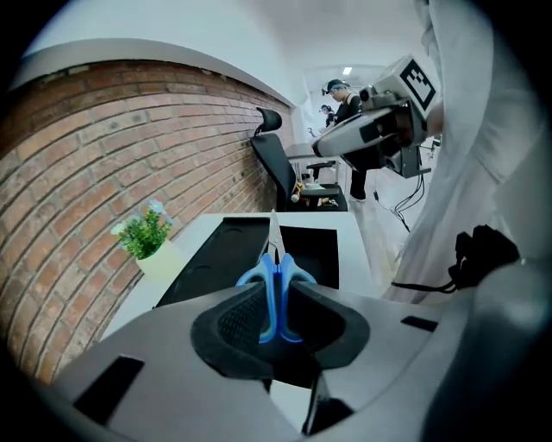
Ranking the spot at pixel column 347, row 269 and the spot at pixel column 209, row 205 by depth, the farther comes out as the spot at pixel column 209, row 205.
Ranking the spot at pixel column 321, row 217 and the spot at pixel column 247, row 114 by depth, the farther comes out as the spot at pixel column 247, row 114.
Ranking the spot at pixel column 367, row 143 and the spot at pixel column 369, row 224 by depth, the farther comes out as the spot at pixel column 369, row 224.
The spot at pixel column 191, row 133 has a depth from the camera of 0.48 m.
